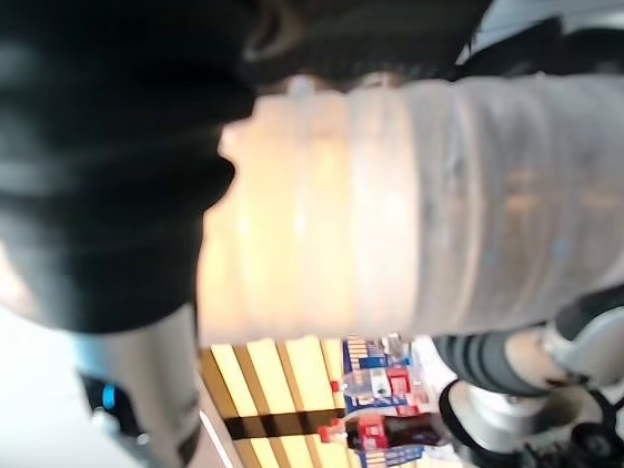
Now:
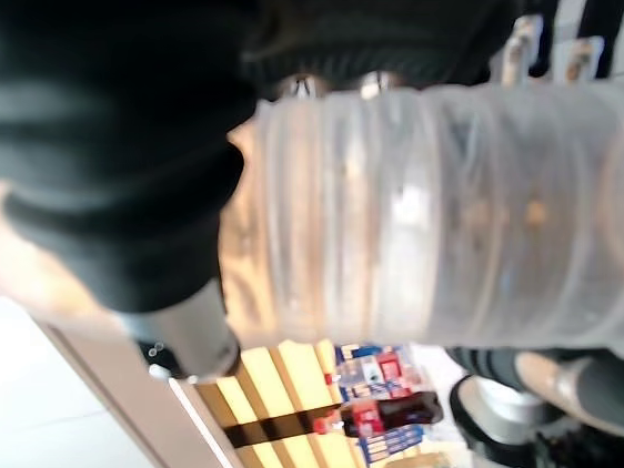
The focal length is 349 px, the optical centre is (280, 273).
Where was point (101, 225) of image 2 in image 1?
on the gripper
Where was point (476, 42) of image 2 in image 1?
moved
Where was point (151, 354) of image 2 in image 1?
on the gripper
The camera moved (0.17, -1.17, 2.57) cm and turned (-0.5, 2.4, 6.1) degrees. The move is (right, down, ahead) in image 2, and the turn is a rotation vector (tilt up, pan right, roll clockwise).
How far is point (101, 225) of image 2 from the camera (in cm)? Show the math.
In image 1: it moves with the camera, so can't triangulate
Depth ≈ 6.3 cm
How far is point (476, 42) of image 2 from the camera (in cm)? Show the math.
In image 1: it moved, so can't triangulate
Depth ≈ 6.6 cm
